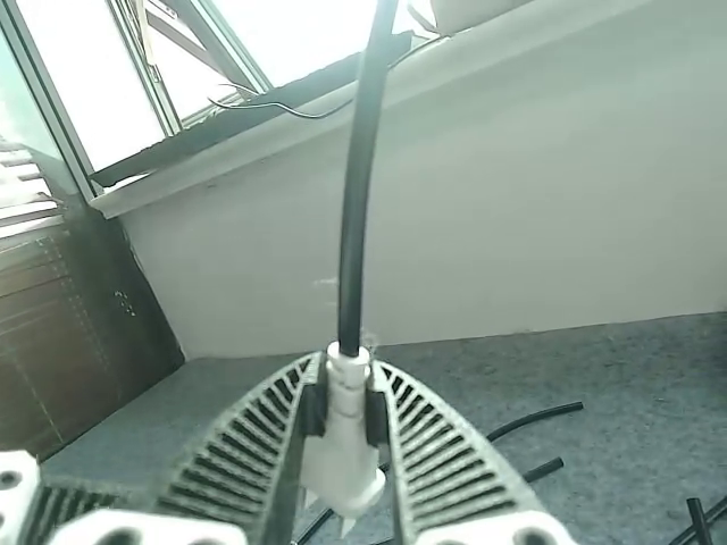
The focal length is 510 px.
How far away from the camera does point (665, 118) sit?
1.193 feet

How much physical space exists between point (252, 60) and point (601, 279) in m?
0.435

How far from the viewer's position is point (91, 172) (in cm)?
66.9

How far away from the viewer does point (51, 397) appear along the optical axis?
0.631 metres

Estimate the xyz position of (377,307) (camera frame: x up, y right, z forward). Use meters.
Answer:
(-0.037, 0.001, 0.558)

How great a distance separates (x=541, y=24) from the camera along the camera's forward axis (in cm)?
36.5

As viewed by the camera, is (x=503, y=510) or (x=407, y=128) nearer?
(x=503, y=510)

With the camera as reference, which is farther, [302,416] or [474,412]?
[474,412]

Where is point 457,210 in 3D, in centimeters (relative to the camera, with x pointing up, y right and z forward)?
(5.7, 7.3, 46.7)

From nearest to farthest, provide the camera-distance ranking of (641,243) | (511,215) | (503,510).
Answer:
(503,510)
(641,243)
(511,215)

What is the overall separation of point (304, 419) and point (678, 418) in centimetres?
29.1

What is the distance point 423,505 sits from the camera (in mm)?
82

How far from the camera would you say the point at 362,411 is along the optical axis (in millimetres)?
120

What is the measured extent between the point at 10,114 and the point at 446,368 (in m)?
0.629

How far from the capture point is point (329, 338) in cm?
61.3

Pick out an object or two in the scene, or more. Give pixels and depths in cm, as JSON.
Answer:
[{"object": "white two-prong plug", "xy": [344, 459], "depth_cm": 12.5}]

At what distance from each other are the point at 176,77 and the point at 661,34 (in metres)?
0.556

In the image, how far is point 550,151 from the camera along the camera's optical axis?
40.8cm
